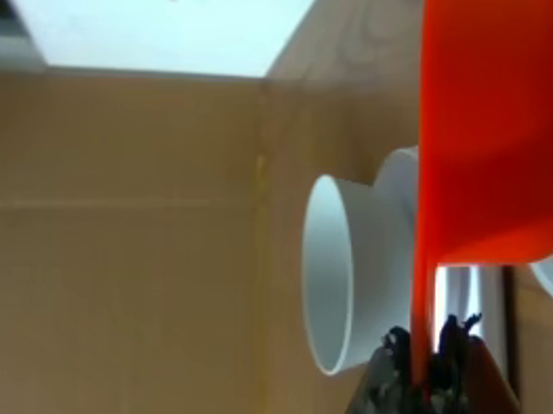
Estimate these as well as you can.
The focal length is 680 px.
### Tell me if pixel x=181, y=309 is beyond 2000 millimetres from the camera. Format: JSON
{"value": false}

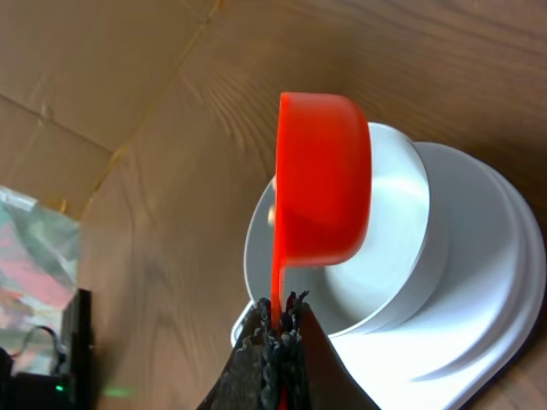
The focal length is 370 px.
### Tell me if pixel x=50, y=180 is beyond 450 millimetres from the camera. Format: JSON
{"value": true}

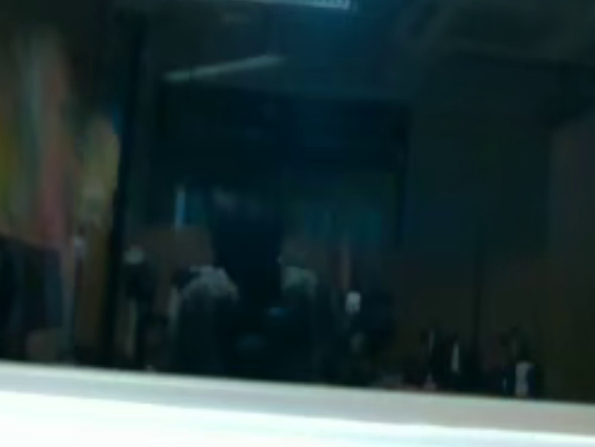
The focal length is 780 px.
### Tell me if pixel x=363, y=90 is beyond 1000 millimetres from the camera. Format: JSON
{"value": false}

